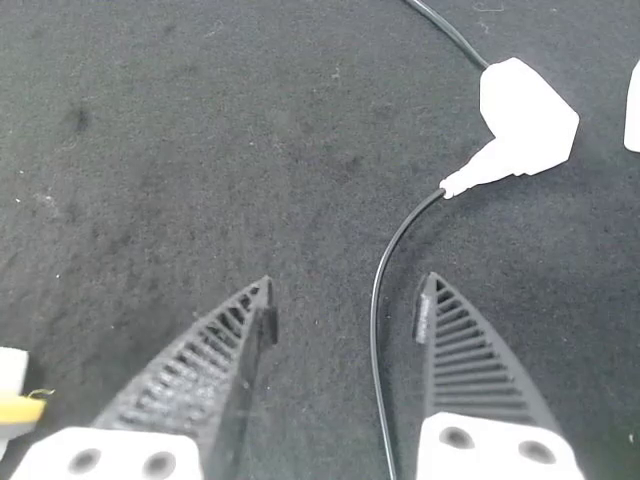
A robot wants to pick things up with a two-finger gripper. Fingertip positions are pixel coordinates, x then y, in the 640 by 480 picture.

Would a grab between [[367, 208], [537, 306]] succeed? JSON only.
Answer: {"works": false, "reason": "off_balance"}

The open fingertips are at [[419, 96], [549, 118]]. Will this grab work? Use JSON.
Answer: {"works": false, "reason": "finger_hits_object"}

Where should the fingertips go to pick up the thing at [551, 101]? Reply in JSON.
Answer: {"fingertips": [[439, 94], [614, 152]]}

